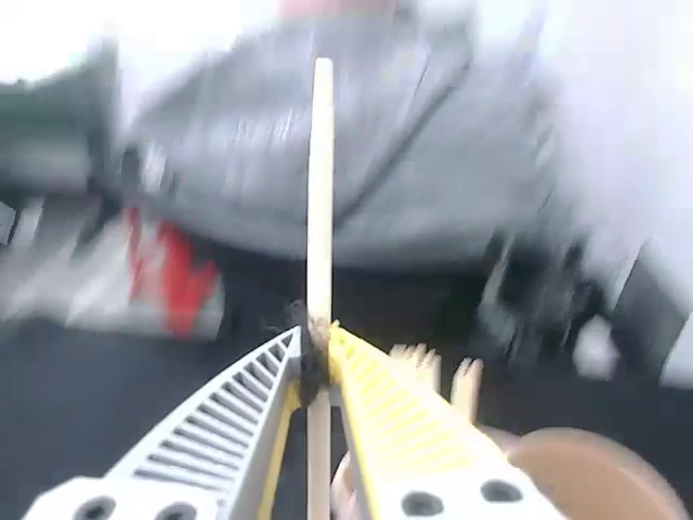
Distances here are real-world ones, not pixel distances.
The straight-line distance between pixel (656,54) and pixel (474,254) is 50.8 inches.
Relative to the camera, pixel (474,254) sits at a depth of 22.5 inches.
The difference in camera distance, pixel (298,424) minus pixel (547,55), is -50.2 inches.
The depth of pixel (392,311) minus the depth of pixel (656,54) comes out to -31.0 inches.
